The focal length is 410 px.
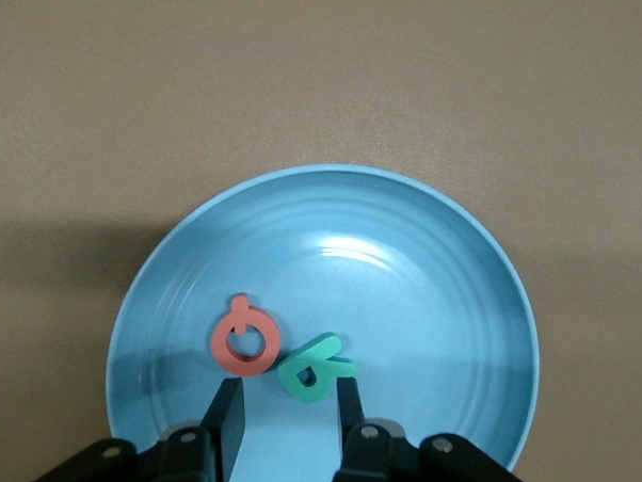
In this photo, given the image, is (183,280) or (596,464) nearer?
(183,280)

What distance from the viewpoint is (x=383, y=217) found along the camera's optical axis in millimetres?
194

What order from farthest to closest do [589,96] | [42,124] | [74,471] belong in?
1. [589,96]
2. [42,124]
3. [74,471]

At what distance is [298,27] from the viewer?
0.635 feet

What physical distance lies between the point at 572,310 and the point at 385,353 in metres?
0.10

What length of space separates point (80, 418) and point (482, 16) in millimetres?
277

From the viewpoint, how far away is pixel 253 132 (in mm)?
195

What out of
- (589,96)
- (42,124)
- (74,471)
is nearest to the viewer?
(74,471)

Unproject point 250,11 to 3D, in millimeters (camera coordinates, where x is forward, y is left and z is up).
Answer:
(191, 33, 106)

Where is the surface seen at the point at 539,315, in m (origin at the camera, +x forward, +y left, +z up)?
(0.218, -0.116, -0.039)

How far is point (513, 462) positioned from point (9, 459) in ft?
0.79

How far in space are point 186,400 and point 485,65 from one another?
219mm

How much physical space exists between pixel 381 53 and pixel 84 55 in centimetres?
13.6

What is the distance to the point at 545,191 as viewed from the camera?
8.40 inches

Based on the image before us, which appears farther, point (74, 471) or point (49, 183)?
point (49, 183)

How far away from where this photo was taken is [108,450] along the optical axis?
0.342ft

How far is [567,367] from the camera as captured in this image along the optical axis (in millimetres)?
222

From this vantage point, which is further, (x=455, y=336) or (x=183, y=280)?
(x=455, y=336)

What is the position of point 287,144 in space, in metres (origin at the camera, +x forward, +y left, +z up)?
(0.197, 0.016, 0.046)

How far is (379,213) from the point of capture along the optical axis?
19.3 centimetres

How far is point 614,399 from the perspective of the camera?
22.7 cm

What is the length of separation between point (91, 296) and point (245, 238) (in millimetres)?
79

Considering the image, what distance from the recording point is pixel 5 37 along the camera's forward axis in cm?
18.0
